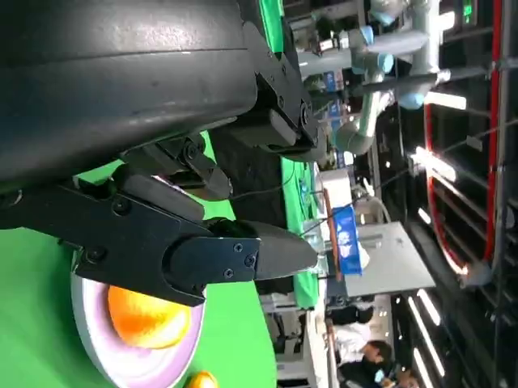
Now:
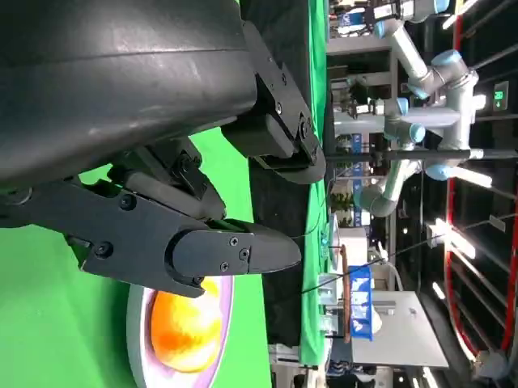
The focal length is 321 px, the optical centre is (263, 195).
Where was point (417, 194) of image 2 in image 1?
[395, 125]
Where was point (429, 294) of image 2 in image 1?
[417, 221]
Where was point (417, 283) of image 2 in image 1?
[403, 212]
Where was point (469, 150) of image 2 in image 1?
[437, 73]
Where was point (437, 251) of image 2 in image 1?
[420, 179]
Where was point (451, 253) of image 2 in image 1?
[432, 178]
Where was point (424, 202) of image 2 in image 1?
[403, 132]
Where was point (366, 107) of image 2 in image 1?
[330, 42]
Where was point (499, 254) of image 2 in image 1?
[478, 172]
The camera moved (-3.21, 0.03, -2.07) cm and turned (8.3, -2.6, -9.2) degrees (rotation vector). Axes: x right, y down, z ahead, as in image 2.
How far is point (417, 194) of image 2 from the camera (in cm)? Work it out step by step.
In image 1: (395, 125)
Lens distortion: small
With the camera's turn undone = (395, 125) rotated by (-8.3, 2.6, 9.2) degrees = (416, 195)
Parallax in x = 416 - 417 = -1 px, too small to triangulate
Depth ≈ 526.3 cm
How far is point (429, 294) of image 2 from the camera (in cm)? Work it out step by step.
In image 1: (417, 221)
Lens distortion: small
With the camera's turn undone = (417, 221) rotated by (-8.3, 2.6, 9.2) degrees = (430, 297)
Parallax in y = 297 - 294 = 3 px, too small to triangulate
Depth ≈ 536.6 cm
